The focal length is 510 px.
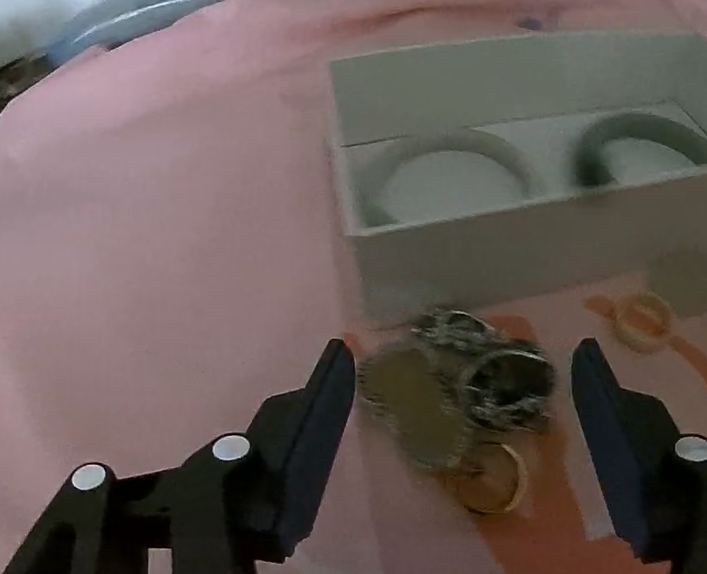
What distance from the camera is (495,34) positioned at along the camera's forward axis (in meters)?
0.26

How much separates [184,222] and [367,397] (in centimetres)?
11.0

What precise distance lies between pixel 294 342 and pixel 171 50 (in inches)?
7.66

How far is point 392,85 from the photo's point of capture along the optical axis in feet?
0.63

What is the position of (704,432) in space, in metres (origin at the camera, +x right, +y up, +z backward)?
(0.104, -0.050, -0.125)

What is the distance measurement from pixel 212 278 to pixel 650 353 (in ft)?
0.51

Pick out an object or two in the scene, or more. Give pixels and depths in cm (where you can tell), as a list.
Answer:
- gold ring (491, 479)
- heart pendant (454, 388): 14.2 cm
- small pale ring (644, 318)
- pale jade disc (689, 281): 15.5 cm

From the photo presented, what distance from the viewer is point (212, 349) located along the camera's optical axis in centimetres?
16.8

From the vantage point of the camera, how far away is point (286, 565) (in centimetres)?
12.6

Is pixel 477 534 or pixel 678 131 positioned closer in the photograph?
pixel 477 534

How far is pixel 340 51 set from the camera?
25.0 centimetres

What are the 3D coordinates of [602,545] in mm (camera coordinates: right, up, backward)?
(63, -74, -114)

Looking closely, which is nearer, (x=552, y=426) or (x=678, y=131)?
(x=552, y=426)

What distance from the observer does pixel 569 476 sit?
128 mm

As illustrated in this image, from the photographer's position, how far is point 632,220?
139 mm

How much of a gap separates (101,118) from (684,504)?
0.976 ft

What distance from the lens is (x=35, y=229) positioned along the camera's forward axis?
0.700 ft

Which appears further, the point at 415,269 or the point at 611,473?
the point at 415,269
